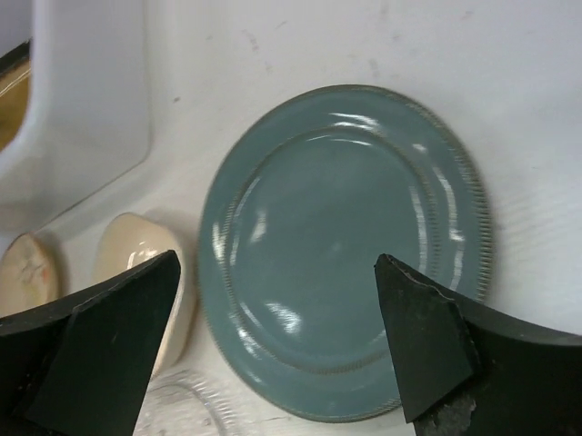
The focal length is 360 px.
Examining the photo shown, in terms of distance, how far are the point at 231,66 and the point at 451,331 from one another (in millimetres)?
327

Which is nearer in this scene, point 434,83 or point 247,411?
point 434,83

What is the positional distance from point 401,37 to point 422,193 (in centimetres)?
11.6

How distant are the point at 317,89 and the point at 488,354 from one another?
0.223m

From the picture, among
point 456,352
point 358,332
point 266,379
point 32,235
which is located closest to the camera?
point 456,352

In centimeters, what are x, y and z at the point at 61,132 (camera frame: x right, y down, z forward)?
(-20.0, -7.9, 30.6)

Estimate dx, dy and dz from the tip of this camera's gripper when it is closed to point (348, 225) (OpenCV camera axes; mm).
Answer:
(45, -15, 92)

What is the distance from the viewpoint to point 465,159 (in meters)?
0.189

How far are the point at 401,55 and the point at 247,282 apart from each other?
201 millimetres

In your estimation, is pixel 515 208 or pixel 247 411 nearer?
pixel 515 208

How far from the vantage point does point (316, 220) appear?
0.849 feet

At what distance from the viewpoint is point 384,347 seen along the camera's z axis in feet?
0.677

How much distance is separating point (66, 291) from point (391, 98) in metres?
0.465

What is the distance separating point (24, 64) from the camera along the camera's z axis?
516 millimetres

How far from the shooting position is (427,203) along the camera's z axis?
205mm

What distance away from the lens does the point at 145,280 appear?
0.387 feet

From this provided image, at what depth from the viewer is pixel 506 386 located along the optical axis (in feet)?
0.205

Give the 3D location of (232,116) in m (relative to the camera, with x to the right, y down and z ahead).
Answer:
(-0.055, -0.099, 0.330)

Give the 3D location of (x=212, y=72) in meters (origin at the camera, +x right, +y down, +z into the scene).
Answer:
(-0.080, -0.152, 0.357)

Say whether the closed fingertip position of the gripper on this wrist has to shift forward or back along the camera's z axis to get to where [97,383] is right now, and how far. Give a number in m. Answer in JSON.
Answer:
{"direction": "back", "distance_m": 0.061}

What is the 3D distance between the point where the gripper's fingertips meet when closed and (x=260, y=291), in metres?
0.135

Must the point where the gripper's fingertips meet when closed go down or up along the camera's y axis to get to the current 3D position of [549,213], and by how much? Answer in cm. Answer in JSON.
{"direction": "up", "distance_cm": 2.1}

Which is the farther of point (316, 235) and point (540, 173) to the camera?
point (316, 235)

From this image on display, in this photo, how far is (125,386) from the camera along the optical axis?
0.104m

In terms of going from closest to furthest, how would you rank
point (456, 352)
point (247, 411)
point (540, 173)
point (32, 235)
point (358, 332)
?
point (456, 352)
point (540, 173)
point (358, 332)
point (247, 411)
point (32, 235)

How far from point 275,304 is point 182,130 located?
0.704 ft

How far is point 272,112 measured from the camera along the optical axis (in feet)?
0.908
